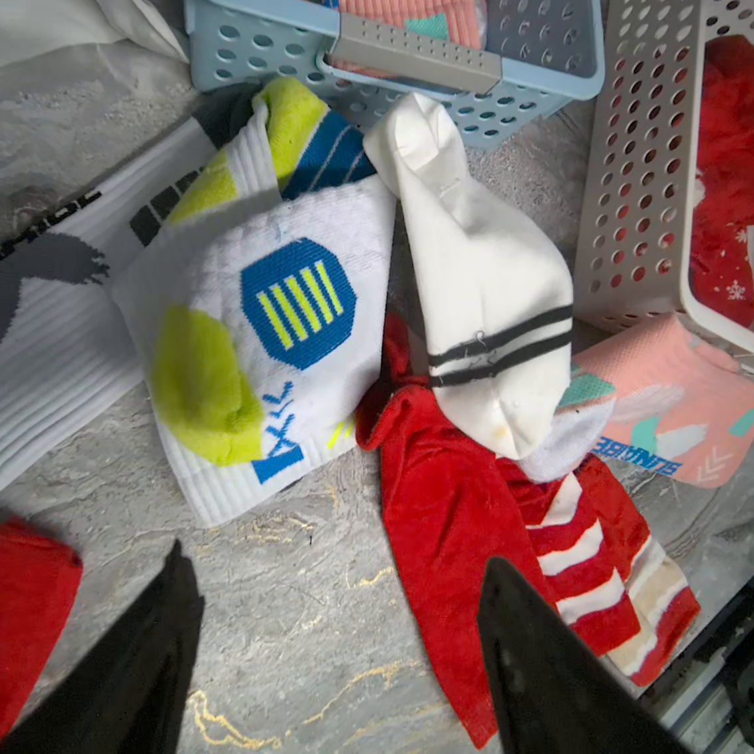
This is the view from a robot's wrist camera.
Query: Determine whether the blue basket at 260,34 must move left or right to become horizontally centred in the image.
Result: right
Query: fingertips past the blue basket at 260,34 after moving the gripper 30 centimetres forward?
Result: Yes
